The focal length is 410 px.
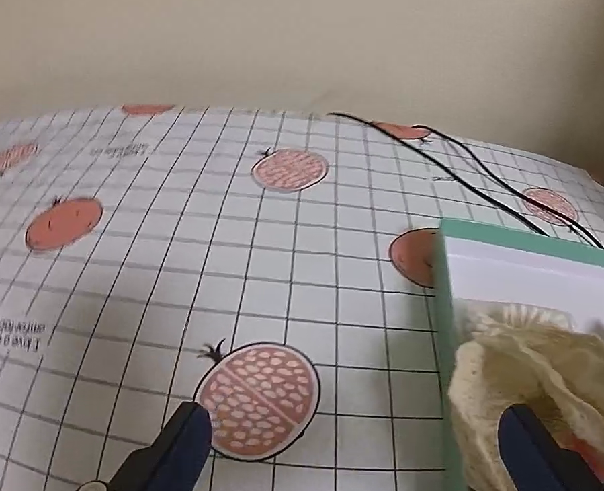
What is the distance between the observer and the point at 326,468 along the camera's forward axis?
0.572 feet

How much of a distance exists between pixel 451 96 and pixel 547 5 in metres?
0.173

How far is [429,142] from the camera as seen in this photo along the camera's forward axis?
1.394ft

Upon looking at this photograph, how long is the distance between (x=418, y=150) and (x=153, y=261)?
0.922 feet

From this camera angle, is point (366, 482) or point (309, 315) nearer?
point (366, 482)

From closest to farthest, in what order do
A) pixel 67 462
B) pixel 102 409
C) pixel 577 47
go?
pixel 67 462, pixel 102 409, pixel 577 47

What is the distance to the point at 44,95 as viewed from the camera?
1.548 ft

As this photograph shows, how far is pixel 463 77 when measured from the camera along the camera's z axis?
0.436m

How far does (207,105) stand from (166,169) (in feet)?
0.555

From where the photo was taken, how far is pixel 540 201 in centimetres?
36.5

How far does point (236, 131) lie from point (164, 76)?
152mm

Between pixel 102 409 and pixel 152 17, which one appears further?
pixel 152 17

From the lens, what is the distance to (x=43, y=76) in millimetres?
455

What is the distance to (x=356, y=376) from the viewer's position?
8.41 inches

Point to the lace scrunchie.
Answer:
(549, 373)

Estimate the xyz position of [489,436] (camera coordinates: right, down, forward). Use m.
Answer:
(0.073, 0.074, 0.138)

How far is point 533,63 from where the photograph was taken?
40.7cm

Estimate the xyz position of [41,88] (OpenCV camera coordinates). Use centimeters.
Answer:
(-36.7, -22.8, 46.6)
